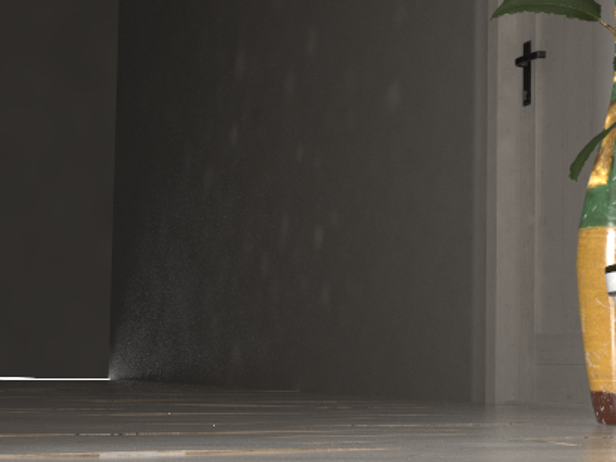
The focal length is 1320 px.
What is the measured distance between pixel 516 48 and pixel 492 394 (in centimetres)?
114

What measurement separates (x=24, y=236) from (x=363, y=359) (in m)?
3.73

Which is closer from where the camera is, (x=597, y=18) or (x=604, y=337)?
(x=597, y=18)

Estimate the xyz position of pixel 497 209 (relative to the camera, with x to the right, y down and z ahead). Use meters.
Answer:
(0.61, -0.07, 4.25)

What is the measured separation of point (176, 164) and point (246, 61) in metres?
1.09

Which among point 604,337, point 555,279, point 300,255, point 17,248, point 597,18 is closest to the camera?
point 597,18

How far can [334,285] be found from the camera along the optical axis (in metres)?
5.26

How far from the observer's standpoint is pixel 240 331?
20.3 feet

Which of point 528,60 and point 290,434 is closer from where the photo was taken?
point 290,434

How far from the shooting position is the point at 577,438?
2.29 m

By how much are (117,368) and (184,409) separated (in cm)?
471

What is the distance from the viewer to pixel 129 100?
8.15m

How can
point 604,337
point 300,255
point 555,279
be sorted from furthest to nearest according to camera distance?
1. point 300,255
2. point 555,279
3. point 604,337

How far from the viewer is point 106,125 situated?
27.6ft

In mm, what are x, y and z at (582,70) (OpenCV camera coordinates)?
(839, -490, 4001)

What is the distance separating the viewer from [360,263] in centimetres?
506

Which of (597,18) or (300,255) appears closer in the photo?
(597,18)

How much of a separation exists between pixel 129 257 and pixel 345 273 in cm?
304

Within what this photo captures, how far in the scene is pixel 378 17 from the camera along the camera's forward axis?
16.5ft

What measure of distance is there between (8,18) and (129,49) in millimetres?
753

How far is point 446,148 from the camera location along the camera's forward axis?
14.7 feet

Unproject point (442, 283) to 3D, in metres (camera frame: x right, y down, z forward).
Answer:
(0.46, 0.18, 4.47)

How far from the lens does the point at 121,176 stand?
8.21 m
